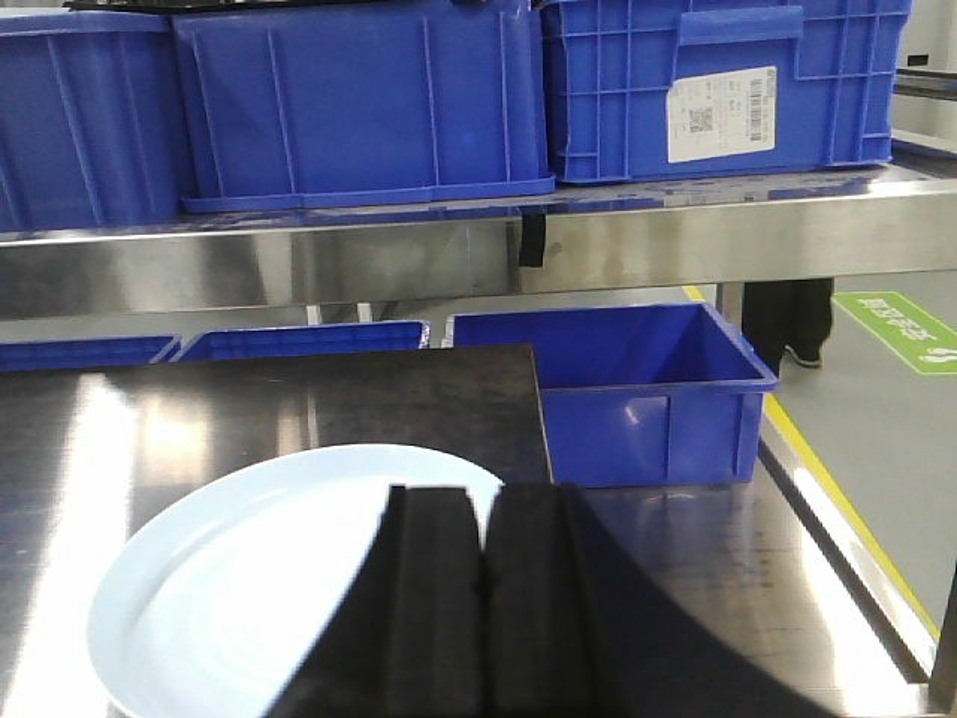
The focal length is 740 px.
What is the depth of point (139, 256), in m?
0.539
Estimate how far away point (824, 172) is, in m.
0.706
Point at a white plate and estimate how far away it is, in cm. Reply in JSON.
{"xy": [214, 602], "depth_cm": 32.3}
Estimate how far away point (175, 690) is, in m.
0.278
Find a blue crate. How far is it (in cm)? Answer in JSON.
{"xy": [652, 389], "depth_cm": 106.7}
